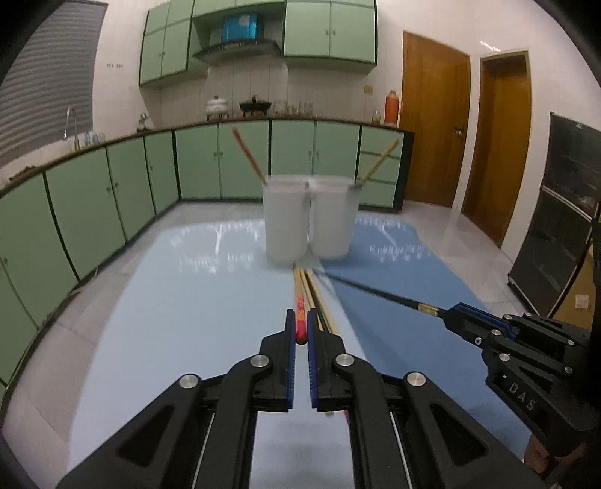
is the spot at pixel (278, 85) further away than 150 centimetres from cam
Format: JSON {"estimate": true}
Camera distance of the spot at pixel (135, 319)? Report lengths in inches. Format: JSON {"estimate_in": 9.6}
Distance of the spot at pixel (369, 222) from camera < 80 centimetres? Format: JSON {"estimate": true}
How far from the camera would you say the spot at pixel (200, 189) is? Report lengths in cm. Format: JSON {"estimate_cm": 201.8}
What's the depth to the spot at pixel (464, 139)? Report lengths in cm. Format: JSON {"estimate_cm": 194.8}
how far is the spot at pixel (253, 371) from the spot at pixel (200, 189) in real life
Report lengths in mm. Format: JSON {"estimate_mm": 2273}
